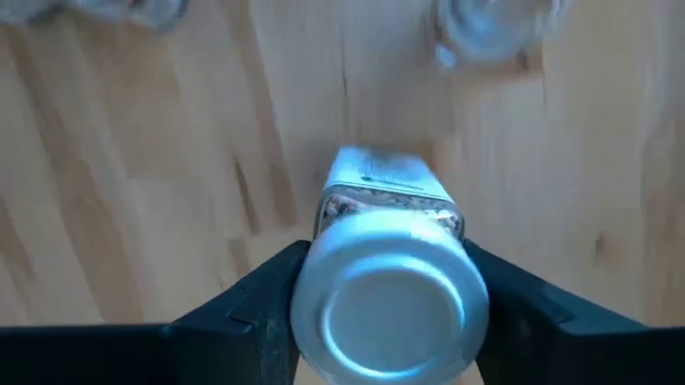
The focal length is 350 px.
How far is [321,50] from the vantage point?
16.0 cm

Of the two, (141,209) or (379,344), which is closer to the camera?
(379,344)

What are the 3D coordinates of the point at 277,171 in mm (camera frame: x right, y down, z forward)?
(-36, -11, 175)

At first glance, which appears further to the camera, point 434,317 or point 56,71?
point 56,71

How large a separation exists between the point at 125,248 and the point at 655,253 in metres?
0.282

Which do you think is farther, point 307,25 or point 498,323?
point 307,25

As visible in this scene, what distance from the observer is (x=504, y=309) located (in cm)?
7.3

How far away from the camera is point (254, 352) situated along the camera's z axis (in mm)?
59

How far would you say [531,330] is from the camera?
65mm

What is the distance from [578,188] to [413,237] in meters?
0.142

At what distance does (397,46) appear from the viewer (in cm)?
15.9

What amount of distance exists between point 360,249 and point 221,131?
12.6cm

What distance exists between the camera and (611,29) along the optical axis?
0.153 m

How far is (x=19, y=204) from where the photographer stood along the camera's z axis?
0.185m

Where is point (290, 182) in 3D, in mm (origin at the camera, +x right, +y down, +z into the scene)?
(-30, -6, 176)

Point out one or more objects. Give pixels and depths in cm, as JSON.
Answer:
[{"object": "white-lidded spice jar", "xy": [387, 288], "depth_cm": 7.3}]

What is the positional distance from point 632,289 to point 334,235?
192 millimetres

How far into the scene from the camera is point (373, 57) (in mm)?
160
